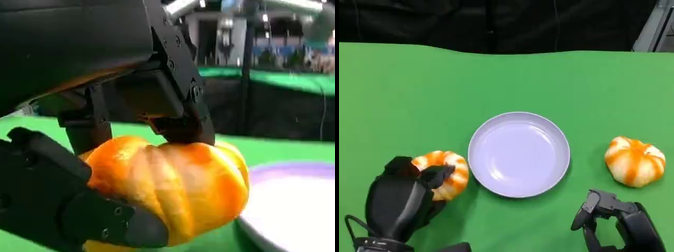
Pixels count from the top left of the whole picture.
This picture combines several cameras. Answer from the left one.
Where along the depth axis is the spot at <228, 33>, counting from the camera in cm?
163.0 centimeters
What depth would a depth sensor at the camera report for the spot at <273, 87> in cm?
93.7 centimeters
Compute the depth of the spot at <226, 56> in camera coordinates. Report lengths in cm.
167.5 centimeters
Please tell me whether the spot at <330, 33> or the spot at <323, 220> is farther from the camera.
The spot at <330, 33>
What depth does the camera see the spot at <323, 222> at in cm?
22.9 centimeters
What's the z-distance of the spot at <224, 241> from the camera in cm?
20.4 centimeters
